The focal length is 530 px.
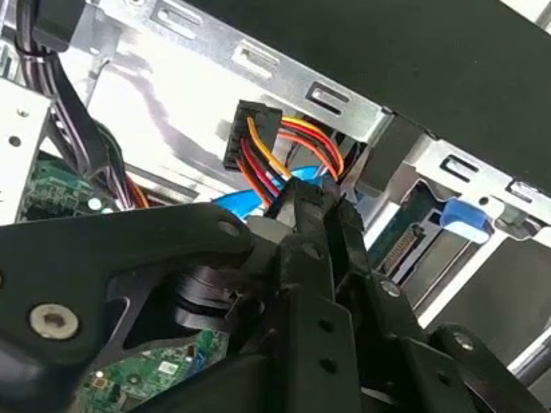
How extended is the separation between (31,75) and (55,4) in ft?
0.157

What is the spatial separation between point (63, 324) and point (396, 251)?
147 mm

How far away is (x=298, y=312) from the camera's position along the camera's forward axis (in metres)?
0.089

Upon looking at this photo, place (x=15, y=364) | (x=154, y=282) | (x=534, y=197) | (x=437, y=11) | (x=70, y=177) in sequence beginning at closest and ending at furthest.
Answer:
(x=15, y=364) < (x=154, y=282) < (x=437, y=11) < (x=534, y=197) < (x=70, y=177)

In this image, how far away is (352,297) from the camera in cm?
12.7

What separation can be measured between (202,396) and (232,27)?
3.70 inches

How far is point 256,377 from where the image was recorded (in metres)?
0.081

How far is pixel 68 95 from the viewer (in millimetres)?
188

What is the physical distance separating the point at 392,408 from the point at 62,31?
0.382 ft

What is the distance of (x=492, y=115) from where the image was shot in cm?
14.8

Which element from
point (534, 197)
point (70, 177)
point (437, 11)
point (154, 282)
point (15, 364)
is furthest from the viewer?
point (70, 177)

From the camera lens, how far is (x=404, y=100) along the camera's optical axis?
145mm

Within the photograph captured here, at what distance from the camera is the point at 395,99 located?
145mm

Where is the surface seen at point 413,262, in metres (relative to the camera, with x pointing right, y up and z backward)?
(0.052, -0.021, -0.197)

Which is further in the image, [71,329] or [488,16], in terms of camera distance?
[488,16]

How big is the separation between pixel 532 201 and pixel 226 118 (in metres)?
0.201

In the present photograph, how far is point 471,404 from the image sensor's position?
87 millimetres

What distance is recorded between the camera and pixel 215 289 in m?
0.107

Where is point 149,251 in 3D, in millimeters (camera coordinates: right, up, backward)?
(-22, -8, -92)

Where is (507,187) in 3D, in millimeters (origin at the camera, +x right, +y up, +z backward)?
(72, 6, -165)

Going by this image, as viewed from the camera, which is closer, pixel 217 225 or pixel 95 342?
pixel 95 342

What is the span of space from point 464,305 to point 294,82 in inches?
7.32
